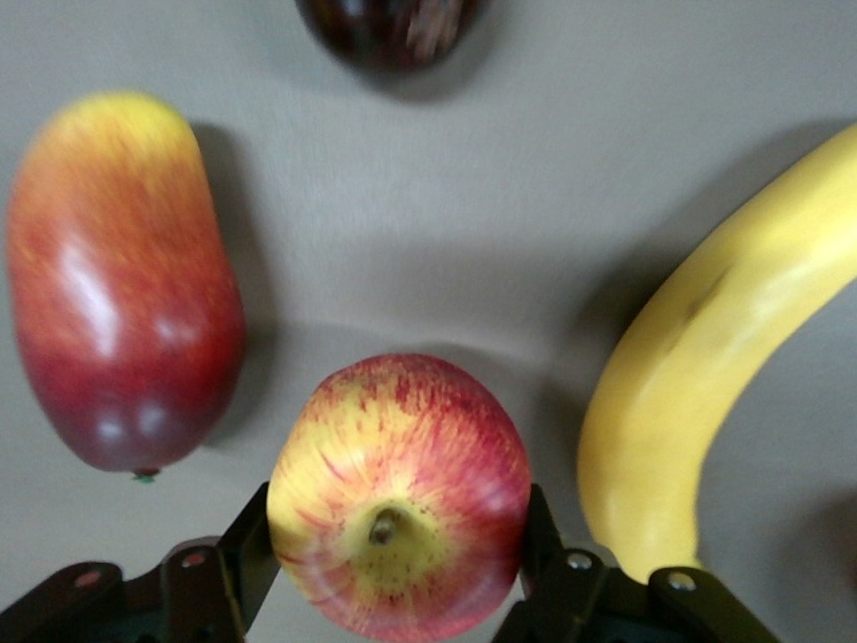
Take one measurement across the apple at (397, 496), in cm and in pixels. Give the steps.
Actual span ≈ 6.6 cm
Opposite edges: (271, 480), (526, 514)
Span in pixels = √((526 - 271)² + (514 - 480)²) = 257 px
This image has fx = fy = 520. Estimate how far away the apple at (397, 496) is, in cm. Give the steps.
Depth = focal length × actual span / span in pixels = 520 × 6.6 / 257 = 13.4 cm
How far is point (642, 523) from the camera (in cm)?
17.2
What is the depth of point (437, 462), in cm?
12.4
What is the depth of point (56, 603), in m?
0.096
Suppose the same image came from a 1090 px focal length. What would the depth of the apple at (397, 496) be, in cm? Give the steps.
Depth = focal length × actual span / span in pixels = 1090 × 6.6 / 257 = 28.0 cm
